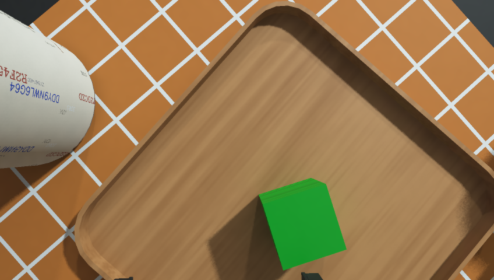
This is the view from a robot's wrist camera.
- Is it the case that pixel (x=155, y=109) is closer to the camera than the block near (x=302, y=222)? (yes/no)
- No
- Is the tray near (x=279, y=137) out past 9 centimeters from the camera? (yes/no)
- Yes
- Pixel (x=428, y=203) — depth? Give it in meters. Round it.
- Approx. 0.18 meters
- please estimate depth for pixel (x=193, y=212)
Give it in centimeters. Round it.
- Approx. 18 centimeters
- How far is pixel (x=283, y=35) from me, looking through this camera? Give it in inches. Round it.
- Approx. 7 inches
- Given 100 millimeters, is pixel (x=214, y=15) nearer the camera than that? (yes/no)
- No
